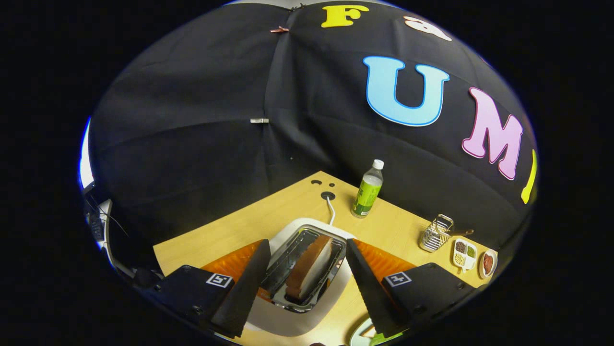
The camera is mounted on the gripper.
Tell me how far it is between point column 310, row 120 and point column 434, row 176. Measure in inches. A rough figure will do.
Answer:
25
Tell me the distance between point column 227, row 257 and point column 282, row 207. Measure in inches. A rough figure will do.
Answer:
17
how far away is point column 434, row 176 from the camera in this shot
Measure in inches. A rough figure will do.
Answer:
19
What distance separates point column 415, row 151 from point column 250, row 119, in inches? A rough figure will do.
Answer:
30
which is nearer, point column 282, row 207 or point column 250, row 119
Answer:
point column 282, row 207
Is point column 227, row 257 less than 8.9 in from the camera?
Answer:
Yes.
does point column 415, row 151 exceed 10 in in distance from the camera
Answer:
Yes.
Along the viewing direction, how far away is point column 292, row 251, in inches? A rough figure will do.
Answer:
8
